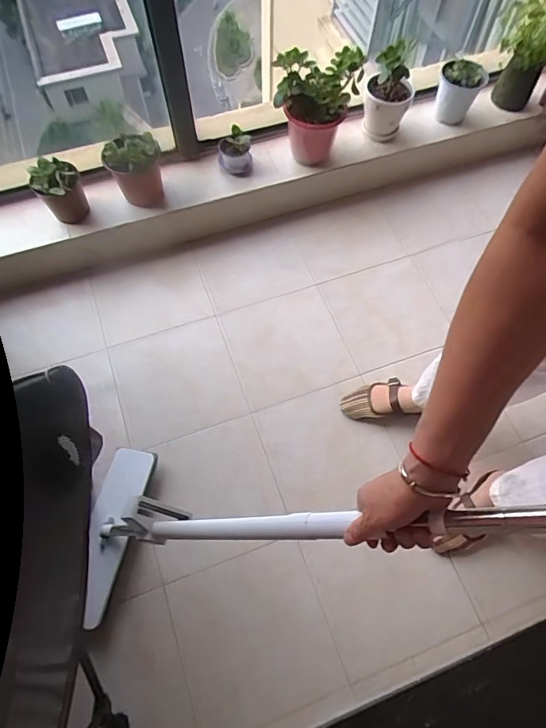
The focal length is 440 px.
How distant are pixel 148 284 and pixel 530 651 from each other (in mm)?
1191

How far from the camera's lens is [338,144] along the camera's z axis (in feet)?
4.266

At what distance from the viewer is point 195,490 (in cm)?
102.0

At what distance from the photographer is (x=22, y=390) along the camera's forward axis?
60.0cm

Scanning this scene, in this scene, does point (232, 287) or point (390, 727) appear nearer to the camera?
point (390, 727)

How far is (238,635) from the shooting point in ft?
3.041

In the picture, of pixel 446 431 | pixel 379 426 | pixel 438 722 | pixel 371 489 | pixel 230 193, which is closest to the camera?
pixel 446 431

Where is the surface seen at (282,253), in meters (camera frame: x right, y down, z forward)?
(0.026, -0.319, 1.279)

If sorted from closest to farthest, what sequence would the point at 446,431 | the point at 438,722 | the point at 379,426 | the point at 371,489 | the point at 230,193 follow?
the point at 446,431 < the point at 371,489 < the point at 438,722 < the point at 379,426 < the point at 230,193

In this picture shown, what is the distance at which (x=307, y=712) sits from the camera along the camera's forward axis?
846mm

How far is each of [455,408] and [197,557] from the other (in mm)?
778

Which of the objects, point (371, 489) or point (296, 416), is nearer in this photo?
point (371, 489)

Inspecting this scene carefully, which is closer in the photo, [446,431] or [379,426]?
[446,431]

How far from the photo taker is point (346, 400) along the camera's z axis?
1.084 m

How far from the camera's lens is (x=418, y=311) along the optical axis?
4.035 ft

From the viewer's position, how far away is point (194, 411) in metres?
1.096

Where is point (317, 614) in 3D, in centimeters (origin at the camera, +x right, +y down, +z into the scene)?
(9.5, 53.2, 94.5)

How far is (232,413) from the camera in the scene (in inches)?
43.27

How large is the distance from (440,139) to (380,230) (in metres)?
0.329

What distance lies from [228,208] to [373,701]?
1191 mm

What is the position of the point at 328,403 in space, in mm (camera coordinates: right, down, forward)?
(140, 98, 1111)

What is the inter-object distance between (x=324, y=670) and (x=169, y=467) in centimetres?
52.4

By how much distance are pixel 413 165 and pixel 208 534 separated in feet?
4.035
